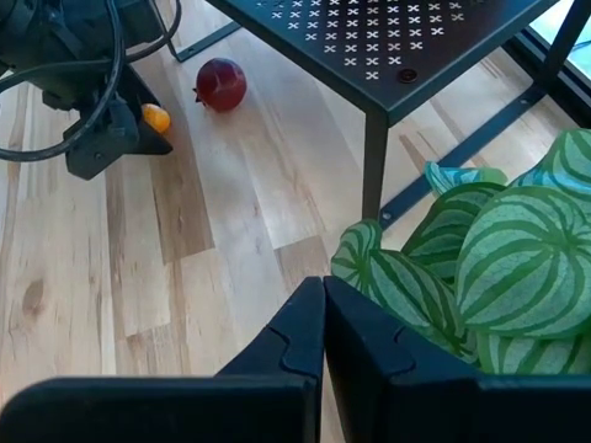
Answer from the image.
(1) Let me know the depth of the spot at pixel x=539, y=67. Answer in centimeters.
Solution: 35.2 centimeters from the camera.
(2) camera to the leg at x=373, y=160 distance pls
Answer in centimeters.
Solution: Depth: 23.2 centimeters.
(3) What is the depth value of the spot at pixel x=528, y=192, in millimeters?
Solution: 151 millimeters from the camera.
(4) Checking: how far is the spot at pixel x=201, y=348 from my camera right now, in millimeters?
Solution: I'd estimate 282 millimeters.
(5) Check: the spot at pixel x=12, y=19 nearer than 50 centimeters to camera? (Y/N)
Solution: Y
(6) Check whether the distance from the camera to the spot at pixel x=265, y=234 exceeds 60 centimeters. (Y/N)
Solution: N
